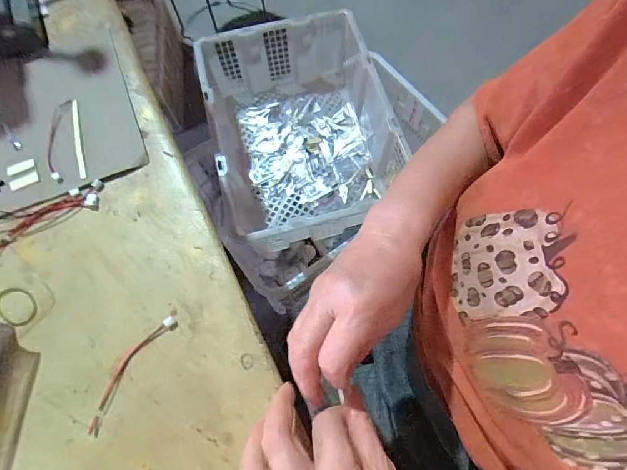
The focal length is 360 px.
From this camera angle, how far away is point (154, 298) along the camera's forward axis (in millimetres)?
336

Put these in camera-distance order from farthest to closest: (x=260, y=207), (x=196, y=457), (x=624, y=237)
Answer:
(x=260, y=207) > (x=196, y=457) > (x=624, y=237)

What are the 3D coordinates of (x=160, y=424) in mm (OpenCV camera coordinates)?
(-122, 151, 302)

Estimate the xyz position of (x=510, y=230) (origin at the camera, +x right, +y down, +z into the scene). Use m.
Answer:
(0.153, -0.004, 0.280)

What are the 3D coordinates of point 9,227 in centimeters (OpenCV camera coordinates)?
(-29.5, -0.8, 36.0)

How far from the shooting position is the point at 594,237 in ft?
0.699

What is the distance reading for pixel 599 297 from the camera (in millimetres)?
207

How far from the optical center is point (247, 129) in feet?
2.911

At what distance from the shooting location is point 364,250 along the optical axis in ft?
0.891

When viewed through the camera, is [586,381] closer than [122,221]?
Yes

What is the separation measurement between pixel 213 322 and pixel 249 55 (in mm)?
708

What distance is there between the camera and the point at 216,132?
0.782 metres

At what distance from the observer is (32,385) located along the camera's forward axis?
0.313m

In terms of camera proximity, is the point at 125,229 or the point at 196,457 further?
the point at 125,229

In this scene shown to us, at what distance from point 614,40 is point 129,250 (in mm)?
406

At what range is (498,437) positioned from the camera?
0.296 metres

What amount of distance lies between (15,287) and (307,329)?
0.284 meters

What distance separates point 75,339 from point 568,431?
38.3 cm

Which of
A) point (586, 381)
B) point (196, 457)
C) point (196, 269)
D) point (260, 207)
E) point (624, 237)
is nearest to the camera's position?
point (624, 237)

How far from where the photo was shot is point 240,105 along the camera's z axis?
914 millimetres

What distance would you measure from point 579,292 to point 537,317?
4.2 centimetres

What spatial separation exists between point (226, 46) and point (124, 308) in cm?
67.6

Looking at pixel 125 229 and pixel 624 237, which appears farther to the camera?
pixel 125 229
